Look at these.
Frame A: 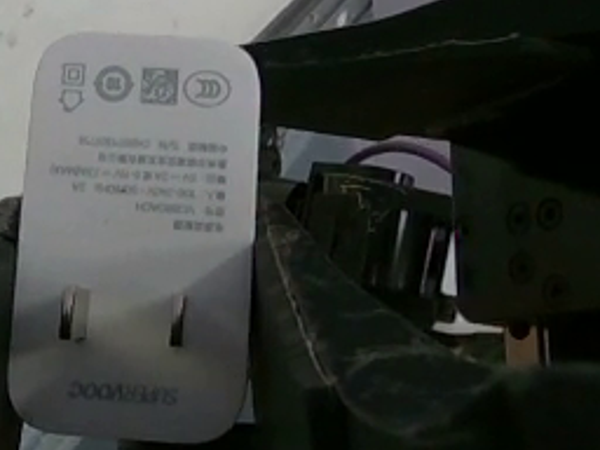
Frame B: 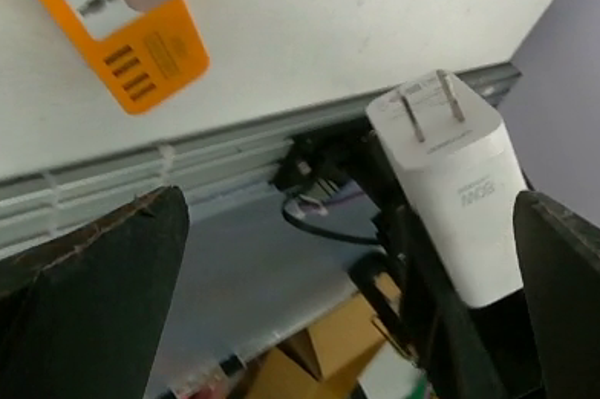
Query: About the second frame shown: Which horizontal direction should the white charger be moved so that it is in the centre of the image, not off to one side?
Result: Left.
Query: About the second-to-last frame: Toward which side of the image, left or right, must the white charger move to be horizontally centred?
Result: Right.
